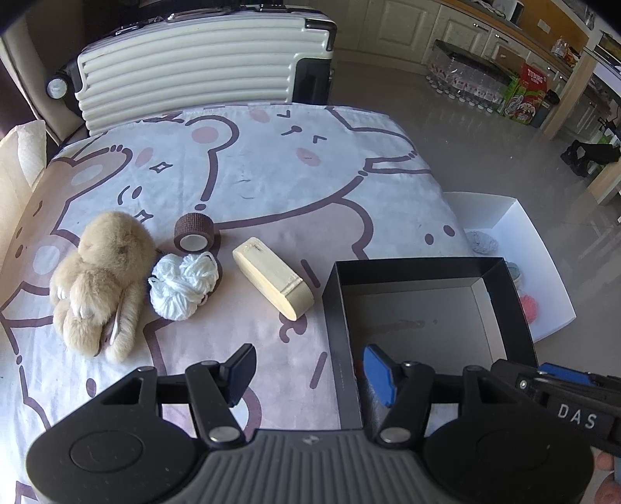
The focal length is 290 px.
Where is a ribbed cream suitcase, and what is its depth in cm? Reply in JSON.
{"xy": [194, 66], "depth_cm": 36.0}
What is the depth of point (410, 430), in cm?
6.1
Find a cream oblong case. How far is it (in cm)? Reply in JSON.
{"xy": [273, 277], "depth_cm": 25.7}
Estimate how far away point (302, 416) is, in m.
0.24
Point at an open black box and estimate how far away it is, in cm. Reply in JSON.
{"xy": [427, 267], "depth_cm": 27.2}
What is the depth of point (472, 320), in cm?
30.7
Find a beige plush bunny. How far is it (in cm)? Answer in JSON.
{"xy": [101, 279], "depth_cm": 21.2}
